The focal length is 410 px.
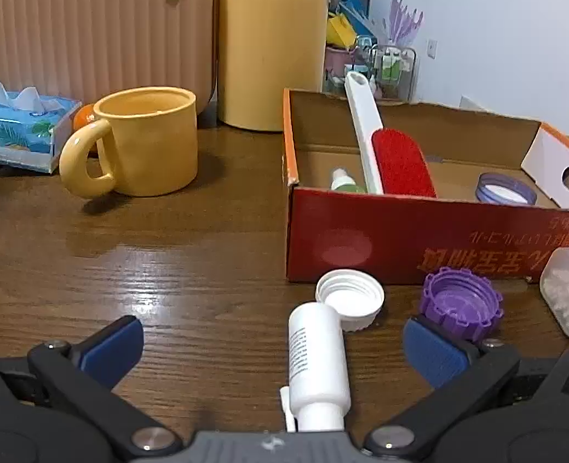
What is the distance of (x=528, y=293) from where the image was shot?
0.882ft

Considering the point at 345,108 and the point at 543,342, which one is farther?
the point at 345,108

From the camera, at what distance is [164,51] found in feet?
1.42

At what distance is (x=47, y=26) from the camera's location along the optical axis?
1.276 feet

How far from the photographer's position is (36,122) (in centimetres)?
35.0

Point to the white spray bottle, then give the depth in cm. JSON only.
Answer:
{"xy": [316, 360], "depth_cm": 18.5}

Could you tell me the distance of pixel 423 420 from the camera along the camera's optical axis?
0.219 ft

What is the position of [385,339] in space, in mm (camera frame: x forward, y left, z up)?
(232, -60, -64)

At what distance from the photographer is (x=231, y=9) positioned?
431mm

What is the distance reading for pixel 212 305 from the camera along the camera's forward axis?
0.818 ft

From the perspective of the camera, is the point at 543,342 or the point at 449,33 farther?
the point at 449,33

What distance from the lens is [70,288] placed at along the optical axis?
0.811 ft

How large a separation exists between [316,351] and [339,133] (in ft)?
1.01

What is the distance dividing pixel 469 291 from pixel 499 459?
215 mm

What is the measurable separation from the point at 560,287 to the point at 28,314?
0.36 meters

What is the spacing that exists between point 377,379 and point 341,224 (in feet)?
0.30

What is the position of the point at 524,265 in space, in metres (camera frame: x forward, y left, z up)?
(0.264, -0.177, -0.026)

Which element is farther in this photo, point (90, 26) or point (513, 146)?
point (513, 146)
